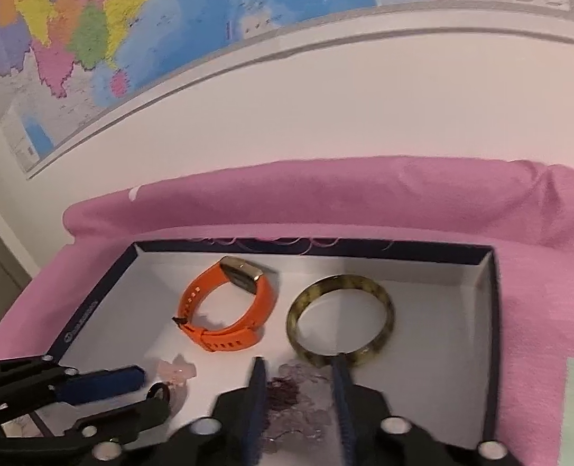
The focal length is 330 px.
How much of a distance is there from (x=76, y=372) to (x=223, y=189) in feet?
0.688

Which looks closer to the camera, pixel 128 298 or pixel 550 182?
pixel 550 182

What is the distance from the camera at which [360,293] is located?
0.188 m

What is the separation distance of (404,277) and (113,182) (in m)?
0.420

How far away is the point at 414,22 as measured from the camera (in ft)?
0.548

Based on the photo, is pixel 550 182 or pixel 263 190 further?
pixel 263 190

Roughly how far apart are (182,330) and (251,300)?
5.1 cm

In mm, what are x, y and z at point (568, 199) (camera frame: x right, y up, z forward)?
(189, 33, 158)

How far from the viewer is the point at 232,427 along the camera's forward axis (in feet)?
0.241

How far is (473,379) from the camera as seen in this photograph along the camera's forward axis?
0.403 feet

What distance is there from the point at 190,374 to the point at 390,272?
13.6cm

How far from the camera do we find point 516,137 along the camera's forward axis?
0.178 m

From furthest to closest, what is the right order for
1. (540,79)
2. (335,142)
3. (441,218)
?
1. (335,142)
2. (441,218)
3. (540,79)

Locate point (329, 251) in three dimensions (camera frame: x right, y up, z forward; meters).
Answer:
(0.026, -0.011, 0.197)

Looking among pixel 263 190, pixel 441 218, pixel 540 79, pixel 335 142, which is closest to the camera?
pixel 540 79

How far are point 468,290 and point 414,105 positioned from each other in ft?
0.430

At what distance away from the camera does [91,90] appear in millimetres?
324

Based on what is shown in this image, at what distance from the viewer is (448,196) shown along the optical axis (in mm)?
207

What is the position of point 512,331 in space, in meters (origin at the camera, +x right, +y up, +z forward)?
(0.118, -0.046, 0.133)

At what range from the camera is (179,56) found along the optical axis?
0.255m

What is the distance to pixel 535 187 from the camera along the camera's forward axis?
172 mm

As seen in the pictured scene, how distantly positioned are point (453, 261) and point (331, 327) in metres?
0.078

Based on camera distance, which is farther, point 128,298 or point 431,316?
point 128,298
